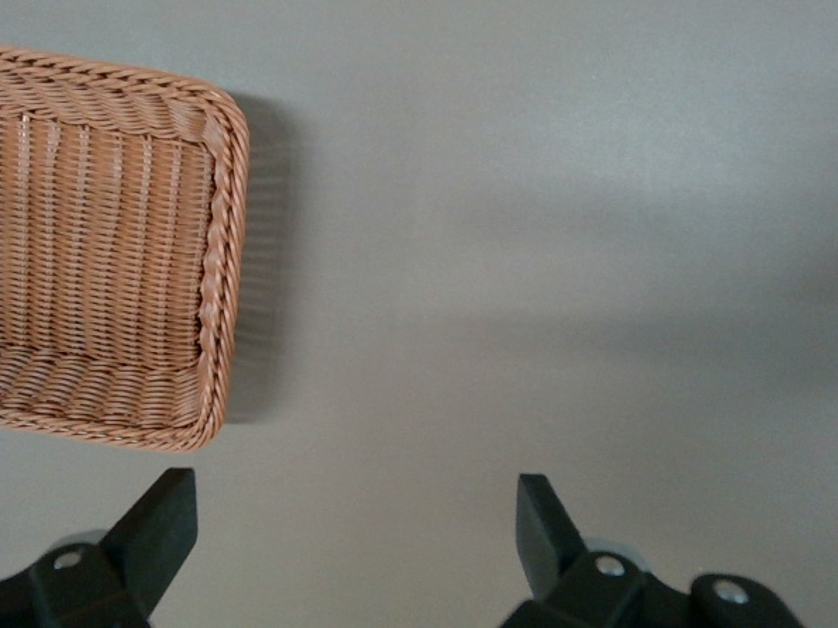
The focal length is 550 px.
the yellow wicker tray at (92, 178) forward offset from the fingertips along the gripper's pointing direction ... 9.3 inches.
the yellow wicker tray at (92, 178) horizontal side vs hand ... Left.
